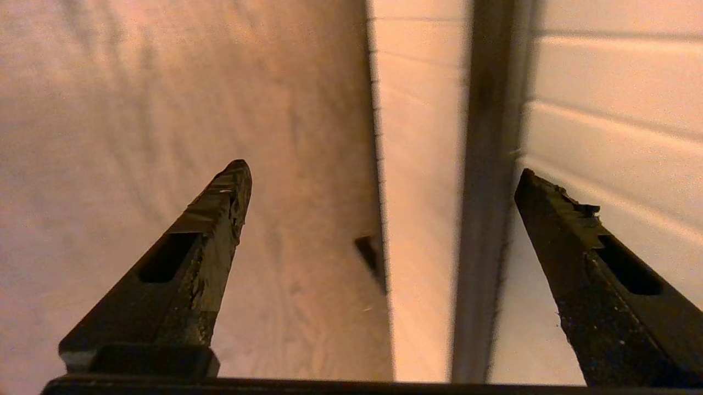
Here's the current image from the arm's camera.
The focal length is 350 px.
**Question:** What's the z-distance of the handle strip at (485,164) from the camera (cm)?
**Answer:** 14.1 centimeters.

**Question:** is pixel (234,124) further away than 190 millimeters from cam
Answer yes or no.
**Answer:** Yes.

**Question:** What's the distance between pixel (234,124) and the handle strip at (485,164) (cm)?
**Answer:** 29.0 centimeters.

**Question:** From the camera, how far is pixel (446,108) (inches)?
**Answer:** 7.2 inches.

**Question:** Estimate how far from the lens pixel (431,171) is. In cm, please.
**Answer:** 21.4 centimeters.

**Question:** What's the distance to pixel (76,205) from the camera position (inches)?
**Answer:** 13.5 inches.

